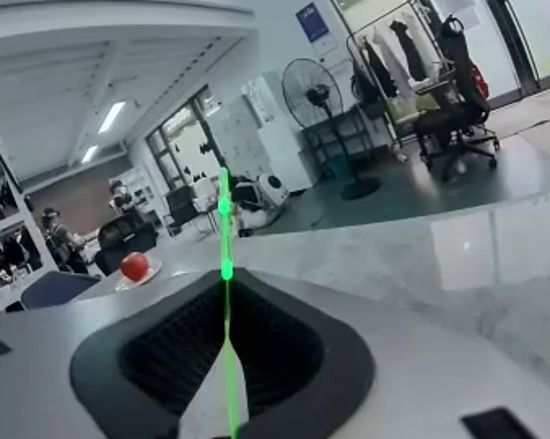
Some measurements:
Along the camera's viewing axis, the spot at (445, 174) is 6.0 ft out.
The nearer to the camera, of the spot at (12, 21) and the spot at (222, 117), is the spot at (12, 21).
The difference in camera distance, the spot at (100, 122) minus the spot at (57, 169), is -1.9 ft.
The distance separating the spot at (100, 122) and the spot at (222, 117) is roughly 6.5 ft.
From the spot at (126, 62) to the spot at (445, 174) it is 11.9 ft.
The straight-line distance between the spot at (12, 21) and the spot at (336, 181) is 11.4 ft.
